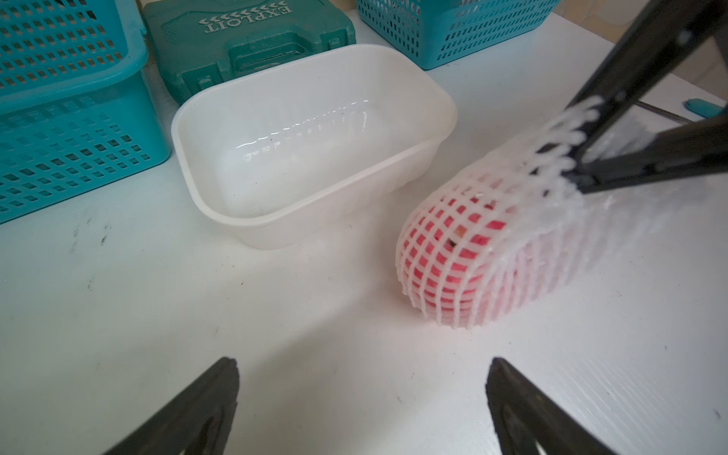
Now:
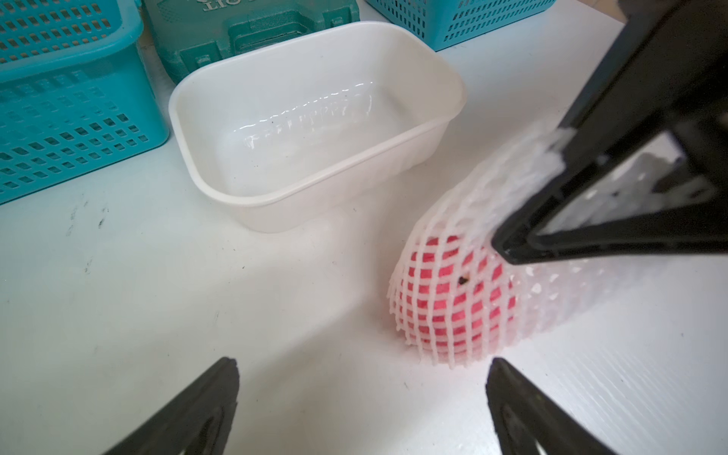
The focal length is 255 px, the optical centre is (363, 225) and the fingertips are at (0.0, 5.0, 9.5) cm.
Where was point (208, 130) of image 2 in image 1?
[208, 149]
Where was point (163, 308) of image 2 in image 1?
[164, 323]
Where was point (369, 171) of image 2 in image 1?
[364, 189]
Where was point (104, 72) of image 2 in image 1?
[110, 97]
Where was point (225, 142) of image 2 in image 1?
[224, 160]
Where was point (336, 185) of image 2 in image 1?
[332, 204]
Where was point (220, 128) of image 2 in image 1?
[220, 147]
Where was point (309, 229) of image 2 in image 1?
[305, 245]
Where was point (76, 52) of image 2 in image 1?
[84, 81]
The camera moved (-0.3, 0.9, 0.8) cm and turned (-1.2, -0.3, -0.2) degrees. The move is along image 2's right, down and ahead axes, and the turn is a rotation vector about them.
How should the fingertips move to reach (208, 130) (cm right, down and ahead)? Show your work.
Match in image 1: (208, 149)
Lens distortion: small, but non-square pixels can throw off triangulation
Depth by eye ≈ 24.8 cm
Right of the camera ≈ -15.0 cm
Down from the camera ≈ -8.7 cm
From the fingertips = (right, down, depth) − fingertips = (-15.0, -8.7, 24.8) − (0.0, 5.0, 9.5) = (-15.0, -13.7, 15.3) cm
Is that point where the fingertips would close? no
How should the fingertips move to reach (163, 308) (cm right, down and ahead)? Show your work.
Match in image 1: (164, 323)
Lens distortion: small, but non-square pixels can throw off triangulation
Depth by eye ≈ 19.5 cm
Right of the camera ≈ -15.3 cm
Down from the camera ≈ 6.0 cm
From the fingertips = (right, down, depth) − fingertips = (-15.3, 6.0, 19.5) − (0.0, 5.0, 9.5) = (-15.3, 1.0, 10.0) cm
Is that point where the fingertips would close? no
